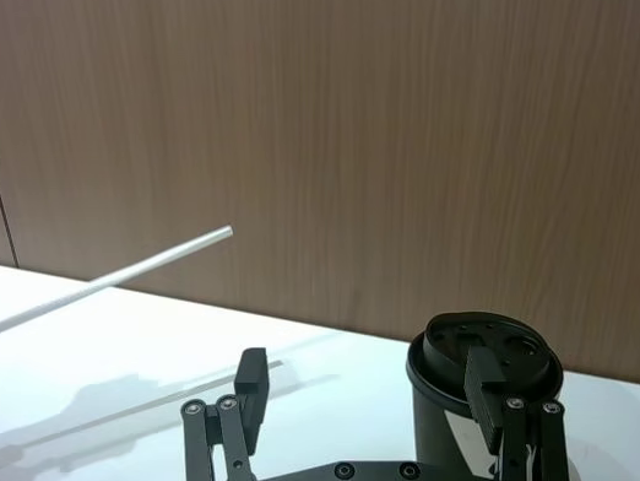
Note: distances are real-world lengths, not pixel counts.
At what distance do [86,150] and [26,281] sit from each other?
198mm

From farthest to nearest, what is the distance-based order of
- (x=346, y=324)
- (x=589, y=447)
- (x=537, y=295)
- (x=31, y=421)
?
(x=346, y=324), (x=537, y=295), (x=31, y=421), (x=589, y=447)

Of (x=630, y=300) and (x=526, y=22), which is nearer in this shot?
(x=526, y=22)

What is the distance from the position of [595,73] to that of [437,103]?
0.380 feet

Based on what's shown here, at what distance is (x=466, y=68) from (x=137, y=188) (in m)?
0.357

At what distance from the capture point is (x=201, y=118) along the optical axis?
474 mm

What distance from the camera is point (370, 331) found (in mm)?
490

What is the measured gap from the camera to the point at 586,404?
0.385m

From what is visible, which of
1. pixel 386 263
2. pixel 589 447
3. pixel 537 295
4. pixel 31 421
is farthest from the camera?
pixel 386 263

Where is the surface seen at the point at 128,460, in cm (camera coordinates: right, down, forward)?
(-13.5, 15.5, 33.7)

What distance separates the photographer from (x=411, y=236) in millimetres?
439

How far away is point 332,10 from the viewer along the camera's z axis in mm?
397

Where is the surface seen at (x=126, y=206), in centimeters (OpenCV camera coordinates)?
(-21.5, -3.7, 54.6)

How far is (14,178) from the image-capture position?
23.33 inches

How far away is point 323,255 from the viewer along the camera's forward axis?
47.9cm

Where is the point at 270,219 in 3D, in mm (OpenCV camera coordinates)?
(-49, -21, 486)

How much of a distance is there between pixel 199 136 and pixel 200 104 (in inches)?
1.21

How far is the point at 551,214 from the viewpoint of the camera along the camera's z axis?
39.0 centimetres

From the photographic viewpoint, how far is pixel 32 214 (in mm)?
602

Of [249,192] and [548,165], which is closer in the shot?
[548,165]

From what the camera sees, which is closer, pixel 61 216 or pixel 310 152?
pixel 310 152

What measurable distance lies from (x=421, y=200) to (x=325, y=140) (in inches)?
3.99

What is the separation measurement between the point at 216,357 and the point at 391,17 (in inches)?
13.09
